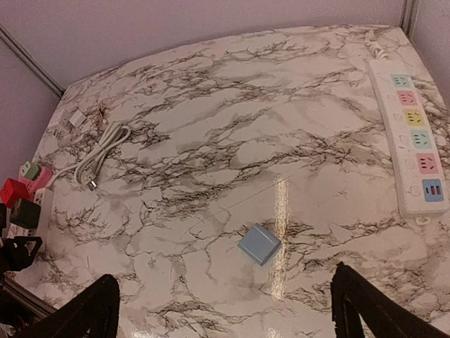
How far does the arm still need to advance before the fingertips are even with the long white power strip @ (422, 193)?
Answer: 14.6 centimeters more.
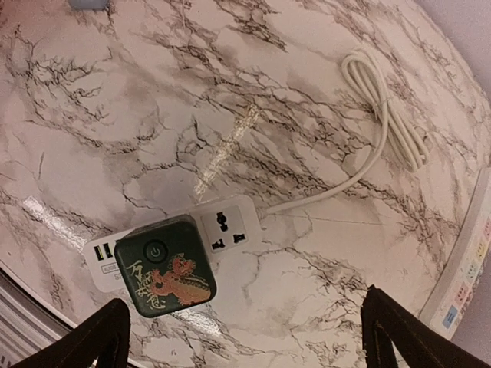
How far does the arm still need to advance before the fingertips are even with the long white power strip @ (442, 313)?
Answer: 10.5 centimeters more.
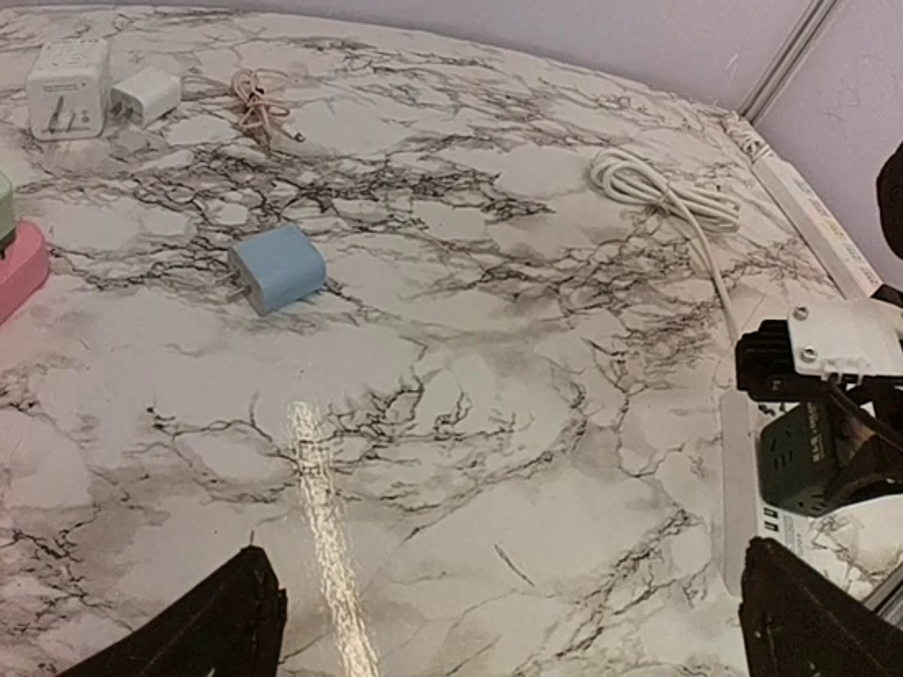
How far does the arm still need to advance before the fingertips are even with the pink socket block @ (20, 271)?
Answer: 13.5 centimeters more.
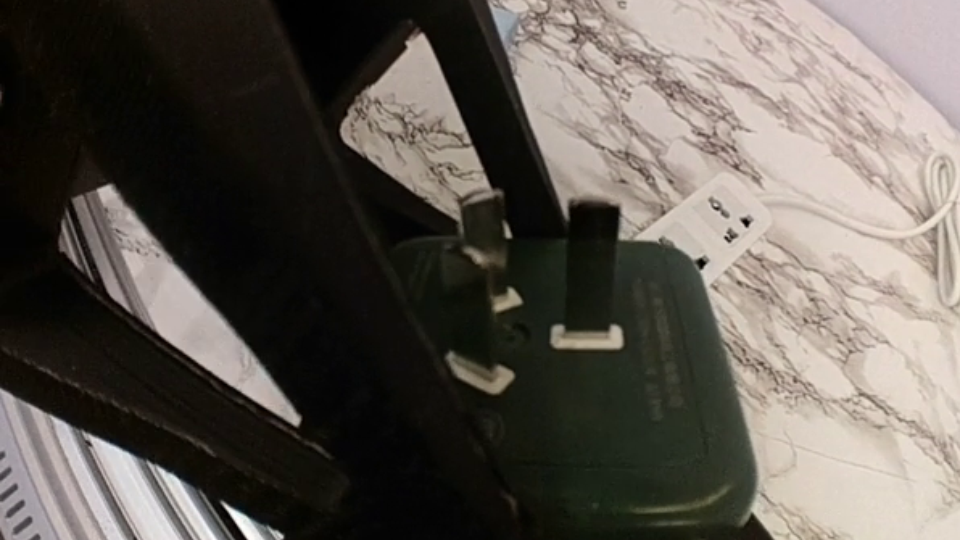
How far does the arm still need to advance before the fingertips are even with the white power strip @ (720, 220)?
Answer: 23.1 centimeters more.
